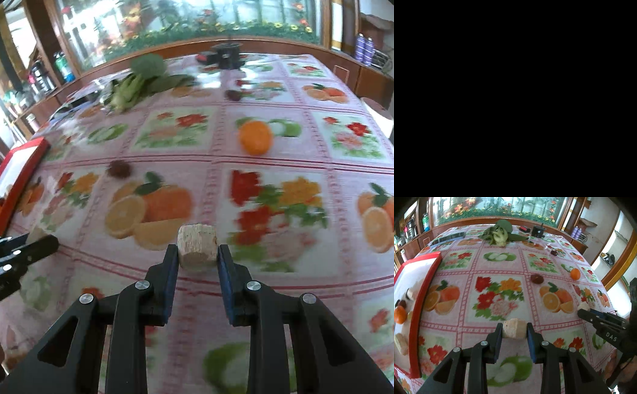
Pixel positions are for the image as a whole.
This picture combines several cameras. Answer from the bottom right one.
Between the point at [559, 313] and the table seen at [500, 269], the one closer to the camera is the point at [559, 313].
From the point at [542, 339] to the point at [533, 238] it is 17 inches.
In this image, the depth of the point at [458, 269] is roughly 7 inches.
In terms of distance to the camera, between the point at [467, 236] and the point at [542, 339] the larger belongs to the point at [467, 236].
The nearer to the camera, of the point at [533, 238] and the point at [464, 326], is the point at [464, 326].
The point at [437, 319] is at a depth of 5 inches.
